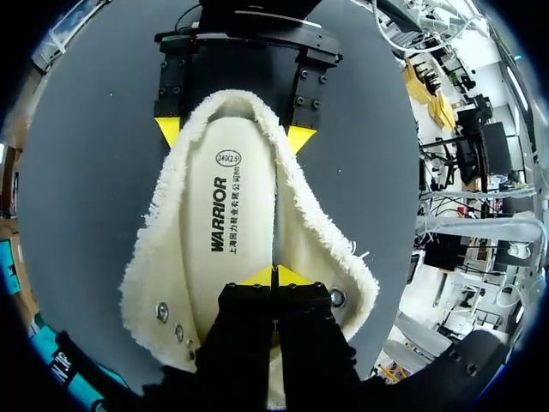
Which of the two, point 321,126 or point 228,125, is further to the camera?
point 321,126

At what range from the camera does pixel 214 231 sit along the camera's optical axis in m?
0.114

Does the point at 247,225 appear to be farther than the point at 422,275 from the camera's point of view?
No

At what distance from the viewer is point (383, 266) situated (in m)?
0.191

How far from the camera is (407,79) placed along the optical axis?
1193mm

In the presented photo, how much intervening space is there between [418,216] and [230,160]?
1.120 metres

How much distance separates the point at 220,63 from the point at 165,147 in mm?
100

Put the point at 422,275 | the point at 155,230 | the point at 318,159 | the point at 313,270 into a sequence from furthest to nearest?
the point at 422,275, the point at 318,159, the point at 313,270, the point at 155,230

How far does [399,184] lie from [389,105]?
11.9 centimetres

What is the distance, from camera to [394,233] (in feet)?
0.643

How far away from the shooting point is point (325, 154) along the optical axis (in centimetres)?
16.5

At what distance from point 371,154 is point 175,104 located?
199 mm

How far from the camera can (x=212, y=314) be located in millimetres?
108

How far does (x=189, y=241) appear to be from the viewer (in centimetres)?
10.6

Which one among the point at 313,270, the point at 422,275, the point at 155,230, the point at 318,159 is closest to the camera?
the point at 155,230

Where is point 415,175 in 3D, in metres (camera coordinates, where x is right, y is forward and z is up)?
(0.210, 0.213, 0.040)

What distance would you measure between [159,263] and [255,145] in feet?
0.298

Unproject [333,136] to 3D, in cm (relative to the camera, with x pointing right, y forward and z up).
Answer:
(5.7, 16.8, 6.5)

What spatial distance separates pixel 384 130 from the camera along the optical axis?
19.2 cm

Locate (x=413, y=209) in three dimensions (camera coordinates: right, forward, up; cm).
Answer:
(20.2, 21.1, -1.1)

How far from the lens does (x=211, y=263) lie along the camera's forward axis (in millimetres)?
111

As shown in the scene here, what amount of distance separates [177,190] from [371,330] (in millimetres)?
296

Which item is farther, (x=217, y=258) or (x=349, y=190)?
(x=349, y=190)
